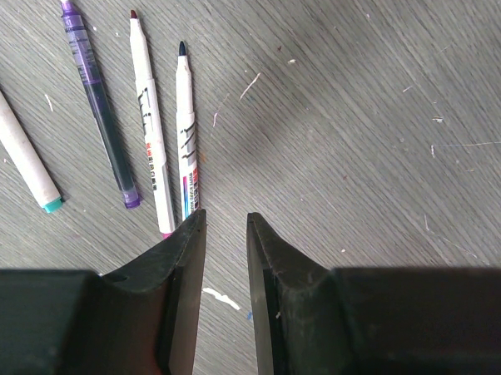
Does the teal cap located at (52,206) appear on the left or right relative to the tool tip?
left

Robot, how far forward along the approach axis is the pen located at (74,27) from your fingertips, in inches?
roughly 3.1 inches

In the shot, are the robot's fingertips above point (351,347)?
yes

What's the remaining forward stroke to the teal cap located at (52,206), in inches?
roughly 1.4 inches

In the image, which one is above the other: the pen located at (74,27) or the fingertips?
the pen located at (74,27)

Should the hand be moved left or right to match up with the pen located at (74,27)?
left

